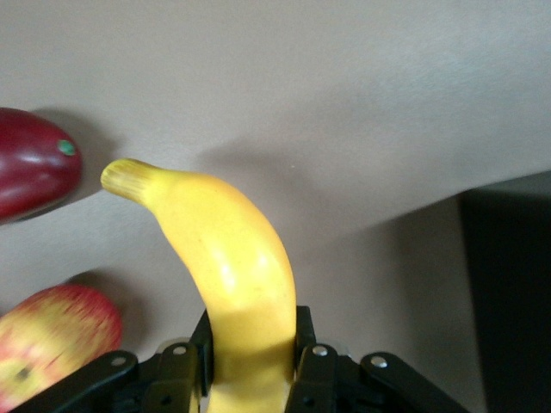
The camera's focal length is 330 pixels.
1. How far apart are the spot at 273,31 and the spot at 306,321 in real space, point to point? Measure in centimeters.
~17.7 cm
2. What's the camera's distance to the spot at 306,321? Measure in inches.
~5.7 in
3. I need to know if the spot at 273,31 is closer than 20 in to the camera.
yes
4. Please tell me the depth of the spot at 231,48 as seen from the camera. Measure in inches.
~8.4 in
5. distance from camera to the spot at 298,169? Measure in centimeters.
~22.7 cm
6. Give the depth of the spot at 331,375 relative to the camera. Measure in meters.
~0.101 m
